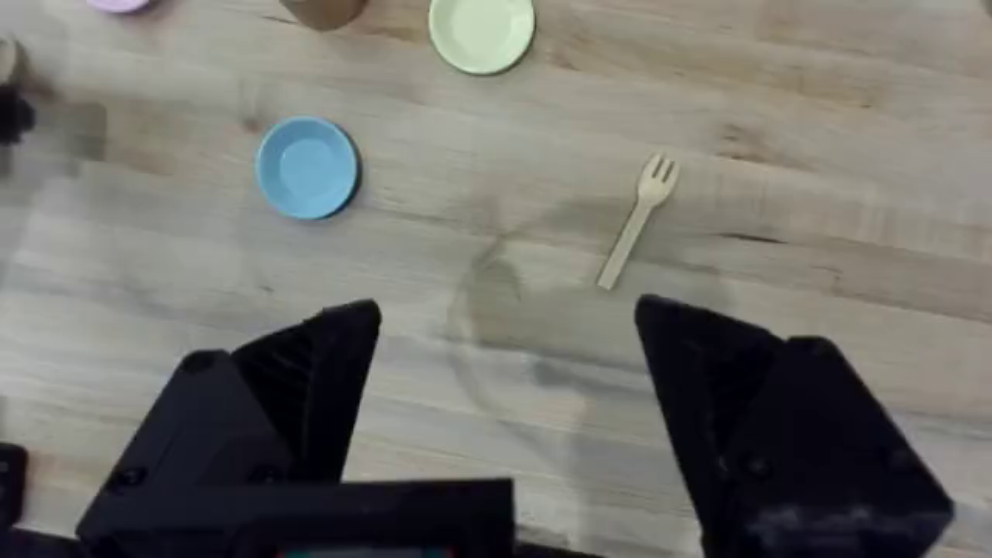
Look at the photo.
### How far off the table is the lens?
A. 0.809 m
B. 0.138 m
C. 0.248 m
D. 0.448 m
D.

